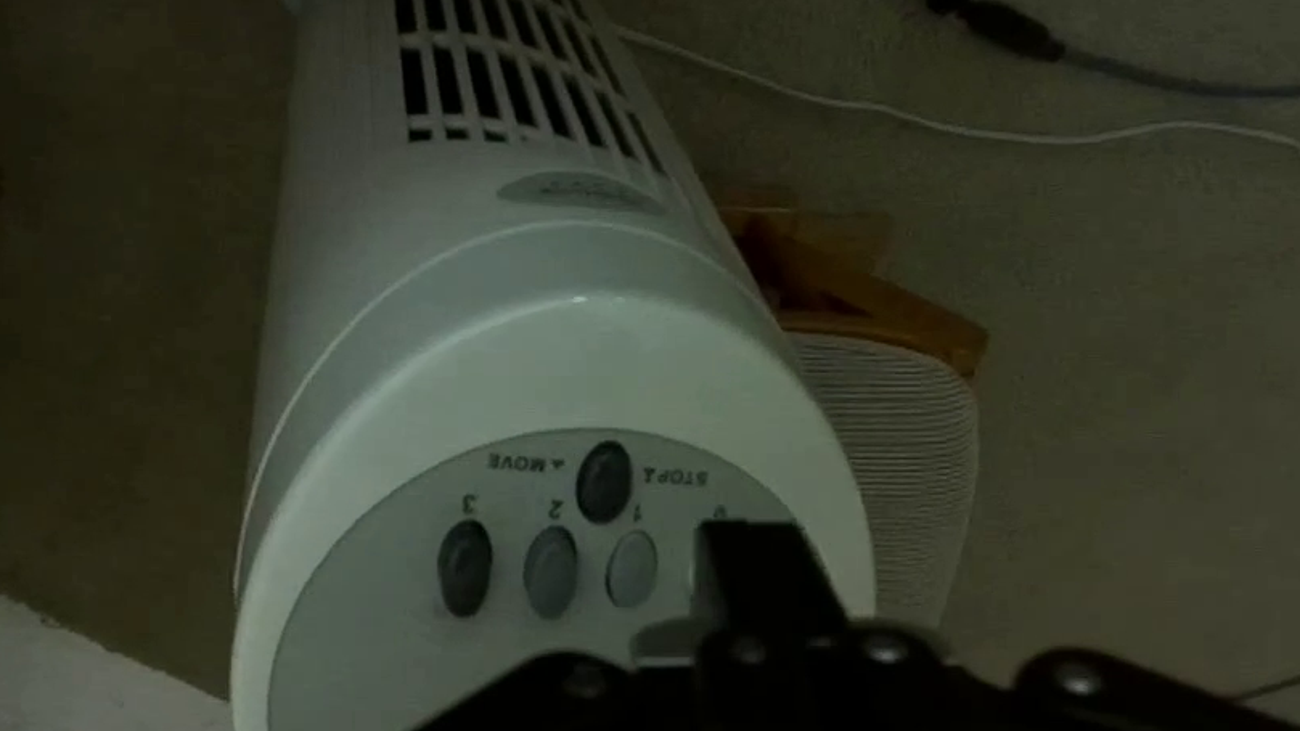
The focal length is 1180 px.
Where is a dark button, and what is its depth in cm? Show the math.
Position in the image: (609, 469)
Edges: (605, 442), (605, 522)
Apparent size = 522 − 442 = 80 px
Physical size ≈ 1.8 cm
Distance = focal length × physical size / apparent size = 1180 × 1.8 / 80 = 26.6 cm
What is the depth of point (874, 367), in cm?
68.9
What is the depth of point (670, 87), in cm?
96.8
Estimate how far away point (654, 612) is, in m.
0.261
